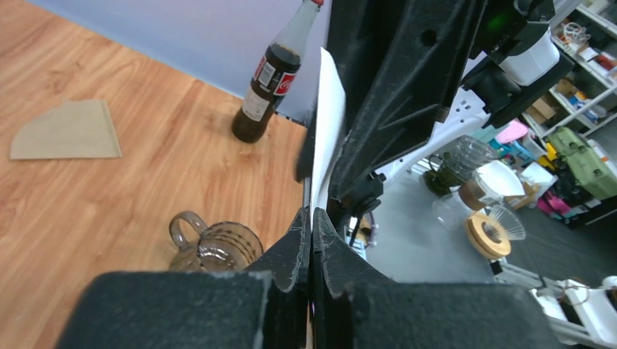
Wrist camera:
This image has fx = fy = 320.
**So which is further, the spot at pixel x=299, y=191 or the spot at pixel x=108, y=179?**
The spot at pixel x=299, y=191

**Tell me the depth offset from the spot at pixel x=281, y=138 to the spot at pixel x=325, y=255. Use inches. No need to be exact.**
-23 inches

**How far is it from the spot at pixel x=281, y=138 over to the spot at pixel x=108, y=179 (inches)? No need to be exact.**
13 inches

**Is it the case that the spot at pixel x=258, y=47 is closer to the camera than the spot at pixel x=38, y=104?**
No

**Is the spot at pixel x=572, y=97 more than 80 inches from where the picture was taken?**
Yes

